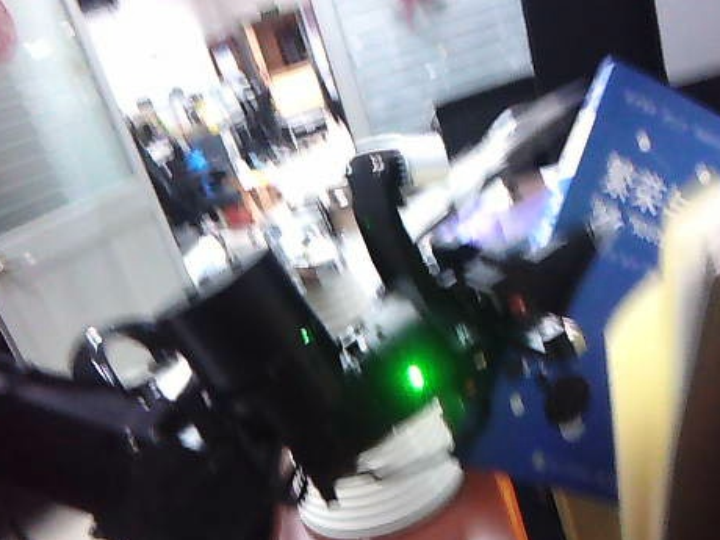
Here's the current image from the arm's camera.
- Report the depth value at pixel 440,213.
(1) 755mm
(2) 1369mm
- (1) 755mm
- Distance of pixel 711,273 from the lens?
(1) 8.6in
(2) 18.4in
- (1) 8.6in
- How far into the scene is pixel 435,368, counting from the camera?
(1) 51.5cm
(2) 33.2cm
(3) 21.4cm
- (2) 33.2cm
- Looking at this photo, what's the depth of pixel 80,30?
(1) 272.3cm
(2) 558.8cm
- (1) 272.3cm
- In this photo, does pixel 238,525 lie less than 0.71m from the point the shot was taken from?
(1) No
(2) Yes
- (2) Yes
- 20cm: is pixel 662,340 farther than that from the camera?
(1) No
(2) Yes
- (2) Yes
